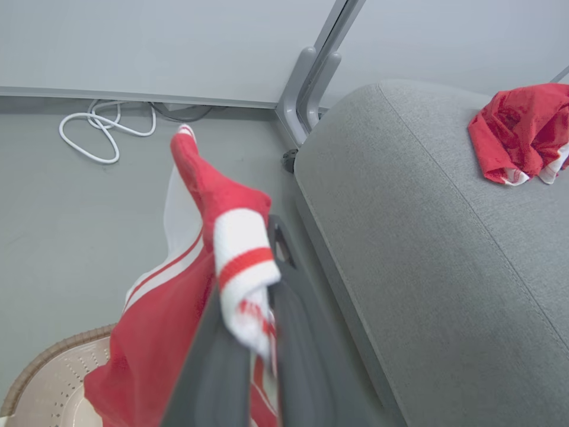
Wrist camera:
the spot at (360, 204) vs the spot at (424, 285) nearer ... The spot at (424, 285).
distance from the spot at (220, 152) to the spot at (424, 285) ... 0.52 meters.
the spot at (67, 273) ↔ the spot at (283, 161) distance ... 0.52 meters.
